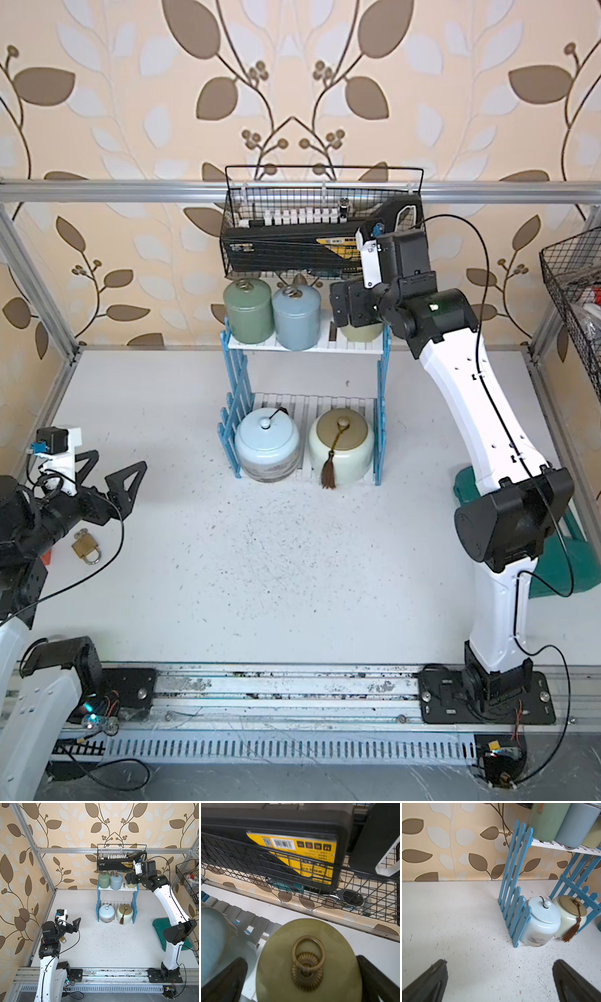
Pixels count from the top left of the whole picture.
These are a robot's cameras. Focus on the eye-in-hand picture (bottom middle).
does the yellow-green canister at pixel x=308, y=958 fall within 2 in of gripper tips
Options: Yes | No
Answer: Yes
